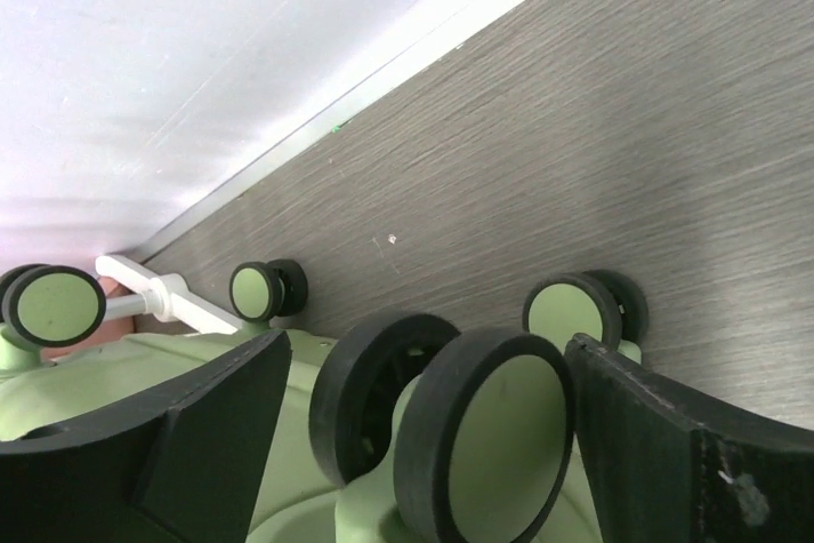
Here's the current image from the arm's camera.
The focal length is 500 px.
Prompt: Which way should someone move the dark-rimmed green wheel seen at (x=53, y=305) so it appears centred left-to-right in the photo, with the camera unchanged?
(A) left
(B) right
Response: B

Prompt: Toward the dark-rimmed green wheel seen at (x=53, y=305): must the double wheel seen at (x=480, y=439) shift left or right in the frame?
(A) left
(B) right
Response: A

